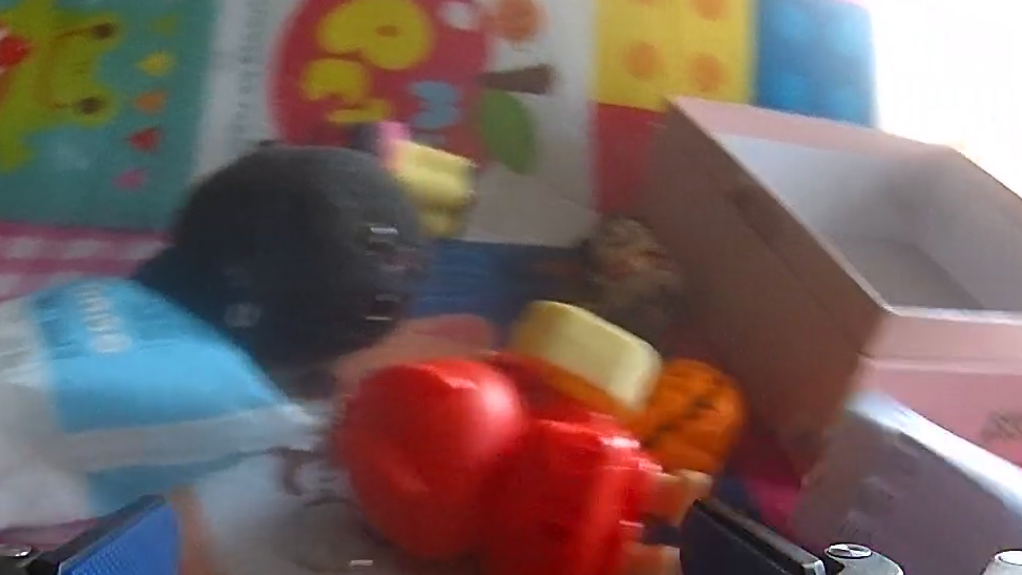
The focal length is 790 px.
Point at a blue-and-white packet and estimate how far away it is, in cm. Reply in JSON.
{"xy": [56, 408], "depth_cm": 17.4}
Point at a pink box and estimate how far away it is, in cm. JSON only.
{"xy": [895, 248], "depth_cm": 39.9}
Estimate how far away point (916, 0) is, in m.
0.436
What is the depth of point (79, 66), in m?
0.367
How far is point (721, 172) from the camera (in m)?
0.300
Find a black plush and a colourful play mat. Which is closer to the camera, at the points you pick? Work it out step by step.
Black plush: at (309, 248), depth ≈ 22.7 cm
Colourful play mat: at (24, 271), depth ≈ 30.3 cm
Depths: 22.7 < 30.3
Answer: black plush
